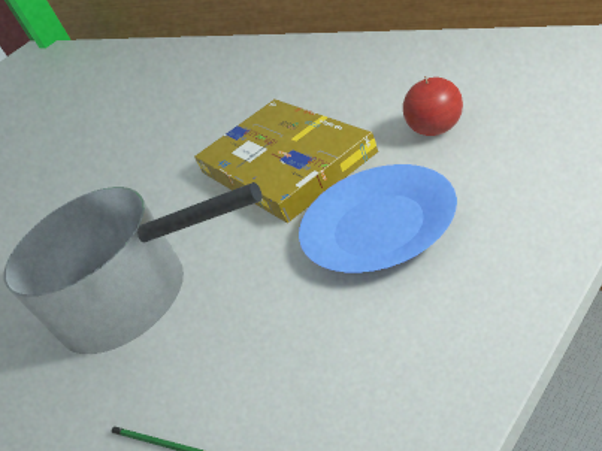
Report the depth value at the pot at 123,281.

72.9 cm

How far does the plate at 378,218 lie from the point of view of this shot?

78.0 cm

Answer this for the image: the pencil at 162,442 closer to the camera than the box at 287,156?

yes

Depth estimate for point 32,274, please.

82.7 cm

